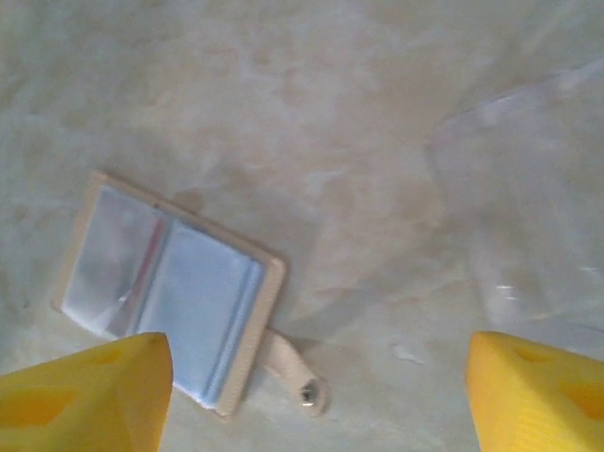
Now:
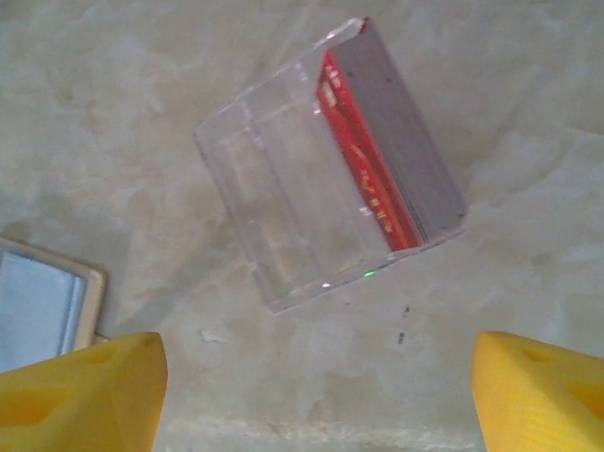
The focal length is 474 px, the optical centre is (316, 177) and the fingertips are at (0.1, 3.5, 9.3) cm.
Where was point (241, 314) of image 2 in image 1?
[447, 336]
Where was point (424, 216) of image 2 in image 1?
out of view
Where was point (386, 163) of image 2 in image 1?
out of view
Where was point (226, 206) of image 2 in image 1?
[447, 211]
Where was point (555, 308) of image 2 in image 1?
out of view
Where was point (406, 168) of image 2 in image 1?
out of view
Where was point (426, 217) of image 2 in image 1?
out of view
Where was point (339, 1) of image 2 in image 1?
out of view
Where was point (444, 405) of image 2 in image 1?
out of view
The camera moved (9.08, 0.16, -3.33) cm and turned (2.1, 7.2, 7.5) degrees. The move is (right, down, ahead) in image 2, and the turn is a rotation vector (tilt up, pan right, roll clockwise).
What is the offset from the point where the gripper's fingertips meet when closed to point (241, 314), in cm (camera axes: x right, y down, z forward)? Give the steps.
In image 1: (447, 336)
Lens distortion: small
Corrected for the turn = (447, 336) rotated by (-2.1, -7.2, -7.5) degrees = (406, 336)
Disparity in x = 406 - 241 = 165 px
Pixels from centre = 406 - 316 = 90 px
Depth = (focal length * move right - pixels from centre * move ahead) / disparity = (474 * 9.08 - 90 * (-3.33)) / 165 = (4303.92 - (-299.7)) / 165 = 4603.62 / 165 = 27.9 cm
Right of the camera = (x - centre x) * depth / focal length = (241 - 316) * 27.9 / 474 = -4.4 cm
Down from the camera = (y - centre y) * depth / focal length = (314 - 177) * 27.9 / 474 = 8.1 cm
From the fingertips = (right, down, depth) - fingertips = (-4.4, 8.1, 27.9) - (0.1, 3.5, 9.3) = (-4.5, 4.6, 18.6) cm
Is that point where the fingertips would close? no
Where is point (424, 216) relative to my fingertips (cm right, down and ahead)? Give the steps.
In image 1: out of view, so can't triangulate
Depth: about 17.5 cm
Right of the camera = (x - centre x) * depth / focal length = (424 - 316) * 17.5 / 474 = 4.0 cm
Down from the camera = (y - centre y) * depth / focal length = (216 - 177) * 17.5 / 474 = 1.4 cm
From the fingertips = (right, down, depth) - fingertips = (4.0, 1.4, 17.5) - (0.1, 3.5, 9.3) = (3.9, -2.1, 8.2) cm
Is that point where the fingertips would close? no
